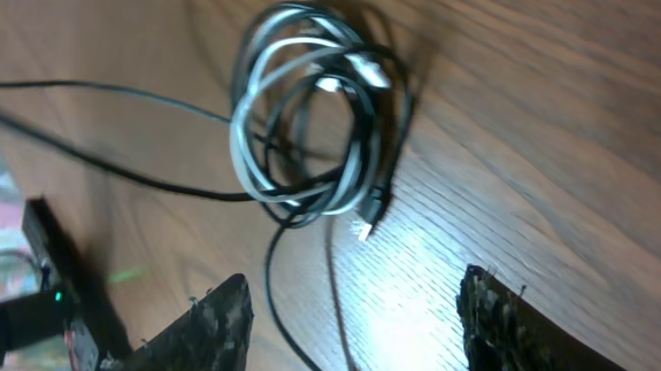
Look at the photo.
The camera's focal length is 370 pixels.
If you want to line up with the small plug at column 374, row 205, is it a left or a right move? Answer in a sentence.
It's right for the small plug at column 374, row 205.
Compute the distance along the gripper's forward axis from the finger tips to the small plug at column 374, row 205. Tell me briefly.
Something like 12.6 centimeters.
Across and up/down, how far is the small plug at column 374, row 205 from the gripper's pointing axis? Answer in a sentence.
The gripper should go 1.6 centimeters to the right and 4.0 centimeters down.
